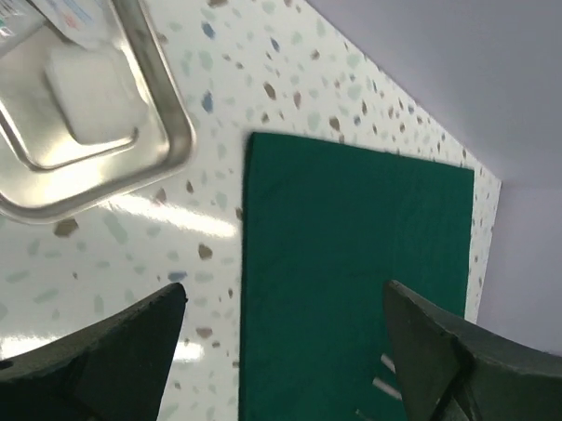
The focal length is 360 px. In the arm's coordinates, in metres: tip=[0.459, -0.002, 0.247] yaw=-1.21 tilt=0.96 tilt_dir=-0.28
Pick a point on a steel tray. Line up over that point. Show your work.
Steel tray: at (179, 130)
Where the gripper would land: (118, 226)
Gap right in the picture ≈ 0.050 m
Gap up in the picture ≈ 0.088 m
Picture right, in the arm's axes = (cos(yaw), sin(yaw)) = (cos(-1.21), sin(-1.21)) = (0.353, -0.936)
Picture up, in the arm's axes = (-sin(yaw), cos(yaw)) = (0.936, 0.353)
Move = gap right × picture right + gap up × picture up = 0.050 × (0.353, -0.936) + 0.088 × (0.936, 0.353) = (0.100, -0.016) m
Goal = tip + move = (0.459, -0.002) + (0.100, -0.016) = (0.559, -0.018) m
Distance to move = √(0.100² + (-0.016)²) = 0.101 m
Lined up before the move (within 0.02 m)? 0.101 ≥ 0.02, so no
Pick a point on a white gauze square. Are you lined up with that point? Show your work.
White gauze square: at (88, 93)
Where the gripper would land: (118, 226)
Gap right in the picture ≈ -0.021 m
Gap up in the picture ≈ 0.113 m
Picture right, in the arm's axes = (cos(yaw), sin(yaw)) = (cos(-1.21), sin(-1.21)) = (0.353, -0.936)
Picture up, in the arm's axes = (-sin(yaw), cos(yaw)) = (0.936, 0.353)
Move = gap right × picture right + gap up × picture up = -0.021 × (0.353, -0.936) + 0.113 × (0.936, 0.353) = (0.098, 0.060) m
Goal = tip + move = (0.459, -0.002) + (0.098, 0.060) = (0.557, 0.058) m
Distance to move = √(0.098² + 0.060²) = 0.115 m
Lined up (within 0.02 m)? 0.115 ≥ 0.02, so no
